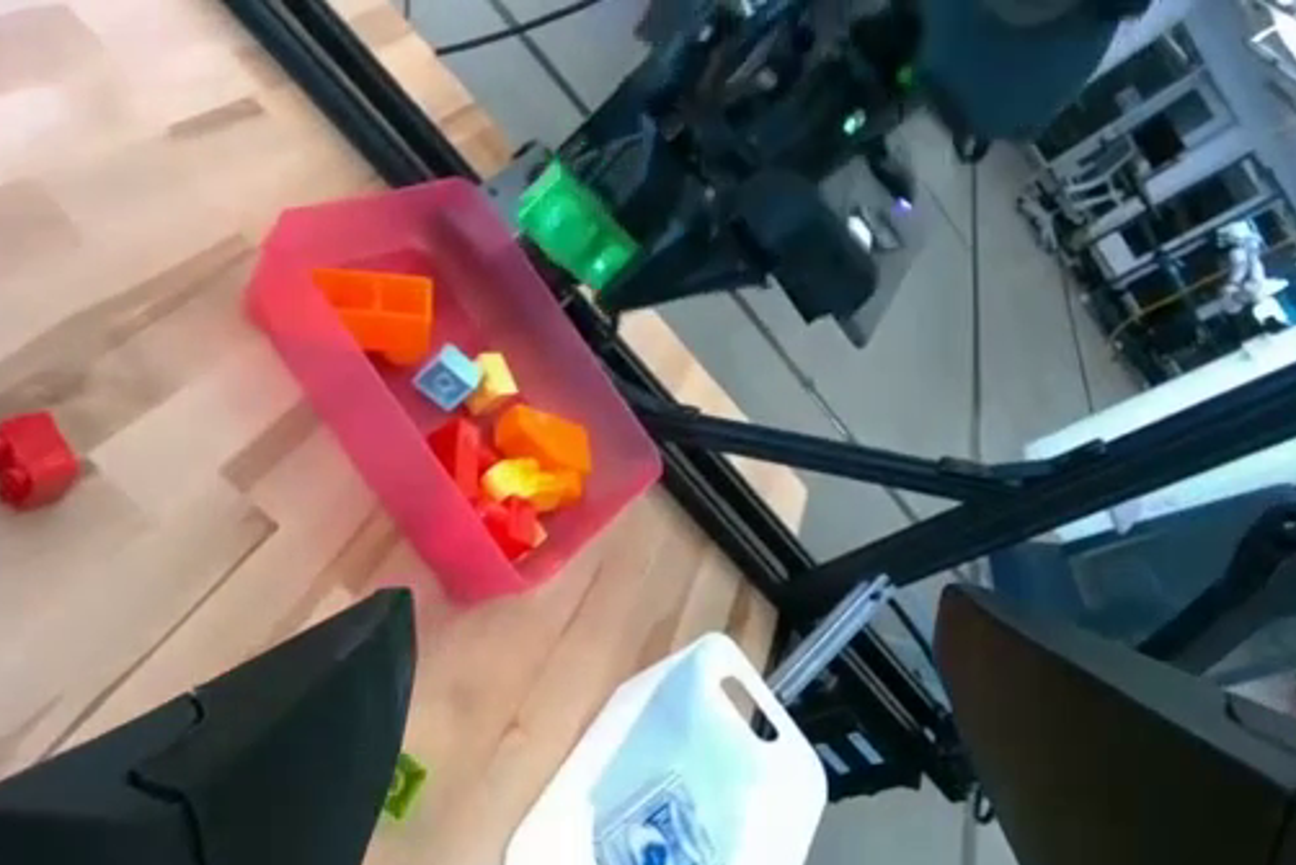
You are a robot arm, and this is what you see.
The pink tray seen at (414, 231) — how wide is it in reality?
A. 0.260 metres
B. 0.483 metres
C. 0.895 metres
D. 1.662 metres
A.
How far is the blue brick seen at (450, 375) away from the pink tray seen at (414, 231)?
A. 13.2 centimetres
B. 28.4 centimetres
A.
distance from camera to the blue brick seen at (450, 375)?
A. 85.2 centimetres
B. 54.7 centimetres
B.
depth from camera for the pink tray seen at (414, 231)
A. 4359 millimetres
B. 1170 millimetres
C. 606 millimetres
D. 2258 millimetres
C.
